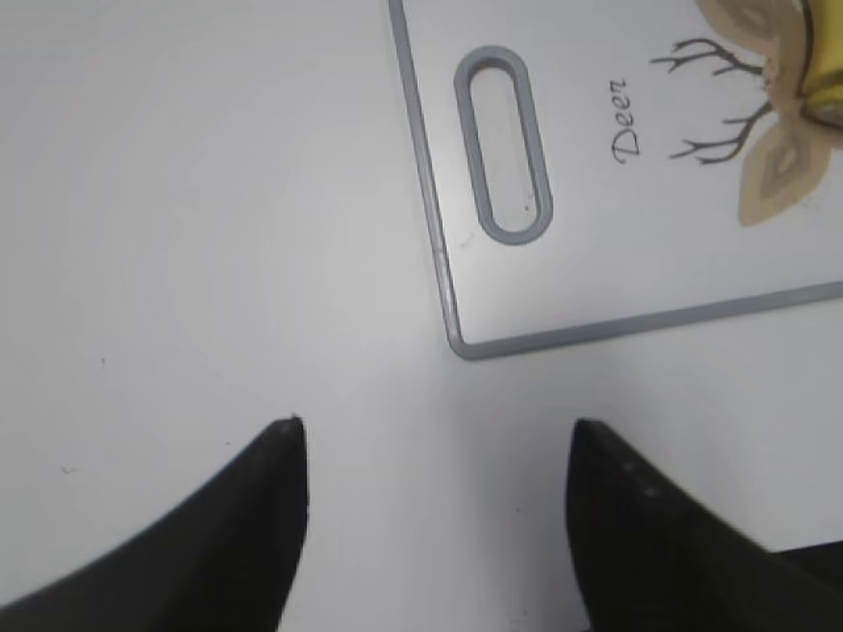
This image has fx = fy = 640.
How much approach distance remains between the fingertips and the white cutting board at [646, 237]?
Approximately 23.0 cm
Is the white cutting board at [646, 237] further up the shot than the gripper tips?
Yes
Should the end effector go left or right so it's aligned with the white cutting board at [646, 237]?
Right
